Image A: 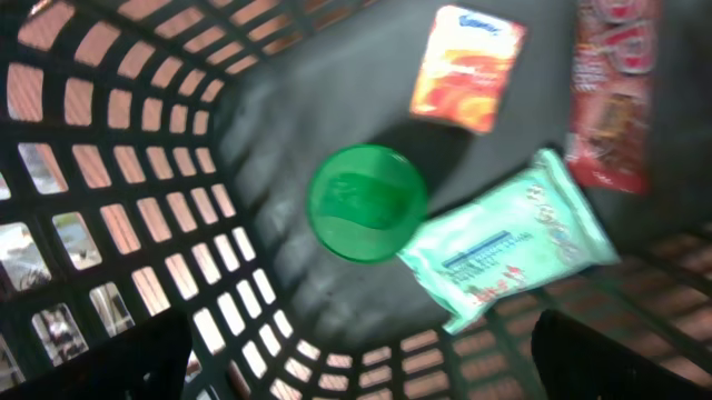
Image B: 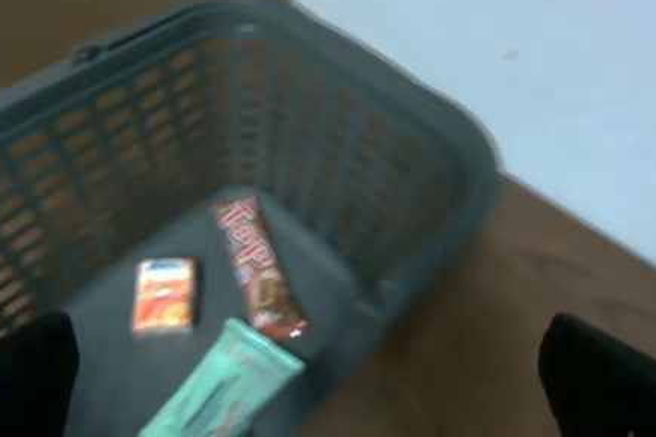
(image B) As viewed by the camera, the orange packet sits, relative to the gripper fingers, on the left.
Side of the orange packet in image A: right.
